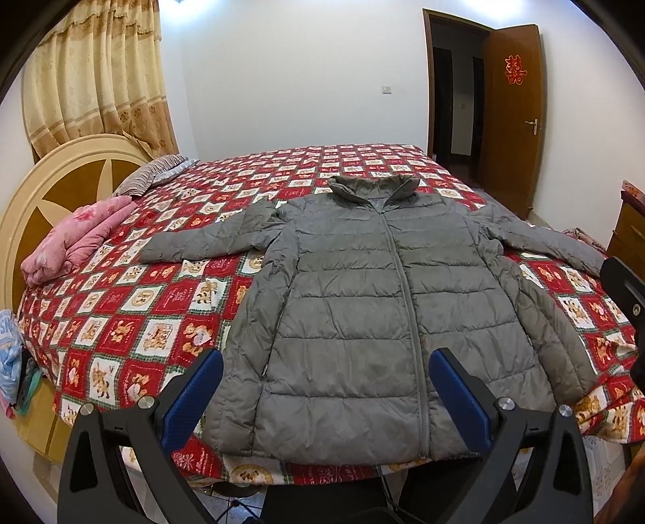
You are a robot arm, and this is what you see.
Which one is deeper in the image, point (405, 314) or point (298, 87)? point (298, 87)
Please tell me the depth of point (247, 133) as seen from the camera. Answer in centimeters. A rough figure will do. 203
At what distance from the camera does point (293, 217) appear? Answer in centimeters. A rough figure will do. 54
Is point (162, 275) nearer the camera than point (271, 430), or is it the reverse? point (271, 430)
